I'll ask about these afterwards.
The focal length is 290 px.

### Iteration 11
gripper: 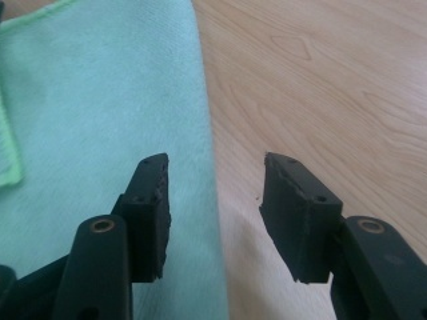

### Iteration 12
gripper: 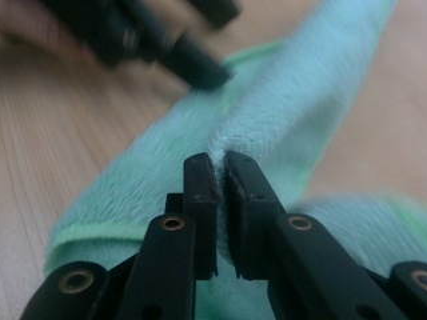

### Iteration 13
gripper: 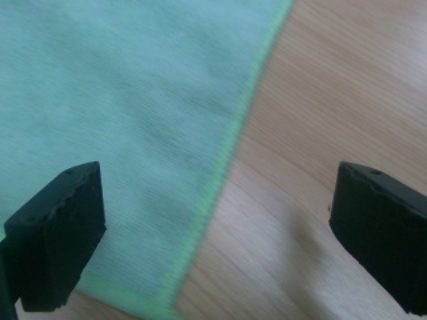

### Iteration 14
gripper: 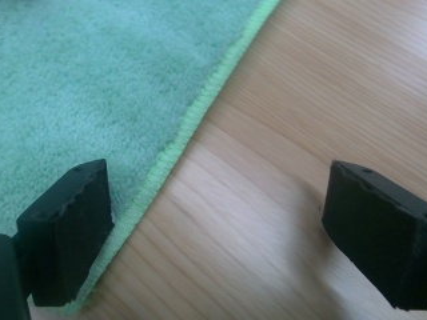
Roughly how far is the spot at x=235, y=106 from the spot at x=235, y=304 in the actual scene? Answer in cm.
roughly 7.6 cm
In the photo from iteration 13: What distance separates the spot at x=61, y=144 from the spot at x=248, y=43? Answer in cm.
roughly 11.1 cm
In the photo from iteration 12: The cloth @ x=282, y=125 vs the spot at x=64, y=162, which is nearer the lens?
the cloth @ x=282, y=125
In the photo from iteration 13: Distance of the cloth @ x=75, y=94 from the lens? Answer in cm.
roughly 14.3 cm
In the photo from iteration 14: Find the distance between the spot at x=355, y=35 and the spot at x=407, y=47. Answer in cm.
roughly 2.4 cm
